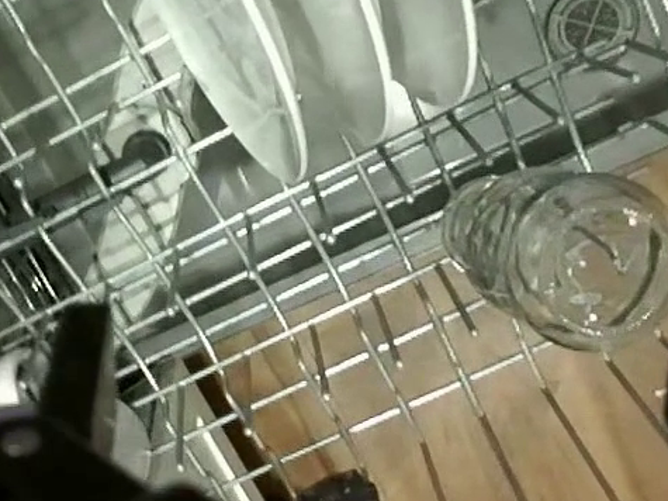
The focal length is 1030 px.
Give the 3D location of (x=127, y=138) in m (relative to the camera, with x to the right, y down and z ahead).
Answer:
(-0.118, -0.064, 0.577)

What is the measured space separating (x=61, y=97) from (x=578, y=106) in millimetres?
279

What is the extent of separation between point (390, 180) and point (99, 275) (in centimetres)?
18.1

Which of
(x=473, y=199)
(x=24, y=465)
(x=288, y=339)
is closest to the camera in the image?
(x=24, y=465)

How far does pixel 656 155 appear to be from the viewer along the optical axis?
1.890ft

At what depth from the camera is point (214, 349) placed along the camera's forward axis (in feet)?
2.009

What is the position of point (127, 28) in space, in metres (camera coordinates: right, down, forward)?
(-0.111, -0.119, 0.542)

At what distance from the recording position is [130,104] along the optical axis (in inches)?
22.54

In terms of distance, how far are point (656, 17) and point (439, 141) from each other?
4.91 inches

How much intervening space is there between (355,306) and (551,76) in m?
0.174

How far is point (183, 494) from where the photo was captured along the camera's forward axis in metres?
0.098

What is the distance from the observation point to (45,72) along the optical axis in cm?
54.2

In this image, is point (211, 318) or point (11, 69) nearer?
point (11, 69)

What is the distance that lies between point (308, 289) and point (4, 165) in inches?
7.54

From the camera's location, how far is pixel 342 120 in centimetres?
46.4

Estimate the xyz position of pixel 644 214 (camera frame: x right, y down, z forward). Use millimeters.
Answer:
(126, -15, 446)

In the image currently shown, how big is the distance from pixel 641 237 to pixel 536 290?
4.8 cm

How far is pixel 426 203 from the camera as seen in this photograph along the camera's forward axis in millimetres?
598

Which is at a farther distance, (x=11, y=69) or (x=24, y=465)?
(x=11, y=69)

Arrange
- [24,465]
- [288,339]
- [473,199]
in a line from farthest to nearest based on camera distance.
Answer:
1. [288,339]
2. [473,199]
3. [24,465]

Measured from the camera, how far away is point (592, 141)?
0.579m

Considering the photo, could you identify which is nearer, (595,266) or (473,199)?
(595,266)

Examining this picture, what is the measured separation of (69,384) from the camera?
5.03 inches
